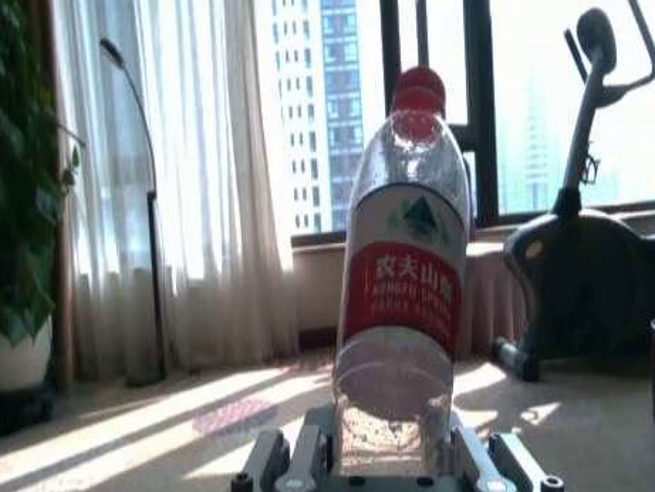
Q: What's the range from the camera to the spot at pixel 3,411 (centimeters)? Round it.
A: 215 centimeters.
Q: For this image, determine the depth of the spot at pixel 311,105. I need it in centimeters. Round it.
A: About 298 centimeters.
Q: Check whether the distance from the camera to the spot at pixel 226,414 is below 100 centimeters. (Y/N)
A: N.
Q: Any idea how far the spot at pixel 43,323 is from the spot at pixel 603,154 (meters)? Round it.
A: Estimated: 3.33 meters.
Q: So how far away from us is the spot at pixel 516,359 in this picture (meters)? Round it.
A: The spot at pixel 516,359 sits about 2.05 meters away.
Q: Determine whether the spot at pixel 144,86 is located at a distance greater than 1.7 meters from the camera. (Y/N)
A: Y.
